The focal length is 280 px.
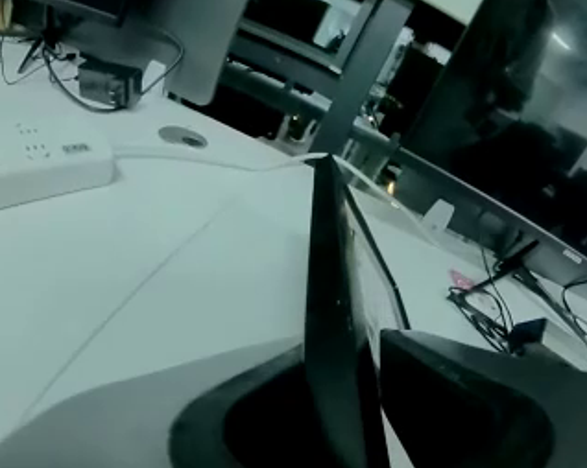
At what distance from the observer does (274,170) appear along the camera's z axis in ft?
1.279

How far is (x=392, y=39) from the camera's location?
0.546 m

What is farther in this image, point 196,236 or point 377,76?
point 377,76

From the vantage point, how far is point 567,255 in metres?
0.274

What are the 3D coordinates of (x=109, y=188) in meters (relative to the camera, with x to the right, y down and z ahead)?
(-0.160, -0.035, 0.226)

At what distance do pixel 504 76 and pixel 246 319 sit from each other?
319 mm

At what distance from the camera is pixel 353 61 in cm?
60.1

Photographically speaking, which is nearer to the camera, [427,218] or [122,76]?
[122,76]

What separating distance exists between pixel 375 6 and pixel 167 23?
1.588 ft

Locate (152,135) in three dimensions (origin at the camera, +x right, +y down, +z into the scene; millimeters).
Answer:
(-182, -120, 329)

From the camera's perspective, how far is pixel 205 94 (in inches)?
16.31

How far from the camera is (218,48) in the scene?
37.2cm

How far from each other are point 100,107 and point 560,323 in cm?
75.0

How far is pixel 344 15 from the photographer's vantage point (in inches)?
23.11

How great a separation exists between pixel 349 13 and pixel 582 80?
2.000 ft

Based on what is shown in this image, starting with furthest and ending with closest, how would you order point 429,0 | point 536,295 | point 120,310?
point 429,0 > point 536,295 > point 120,310

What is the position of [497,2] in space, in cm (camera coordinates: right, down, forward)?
(18.7, -22.1, 16.5)

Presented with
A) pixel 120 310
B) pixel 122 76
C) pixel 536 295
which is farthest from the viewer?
pixel 536 295

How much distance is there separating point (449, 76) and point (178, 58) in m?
0.404

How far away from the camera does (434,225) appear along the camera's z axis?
1.384ft

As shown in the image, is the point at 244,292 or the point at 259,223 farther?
the point at 259,223

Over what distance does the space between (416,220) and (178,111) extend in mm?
416

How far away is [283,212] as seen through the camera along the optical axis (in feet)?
1.006
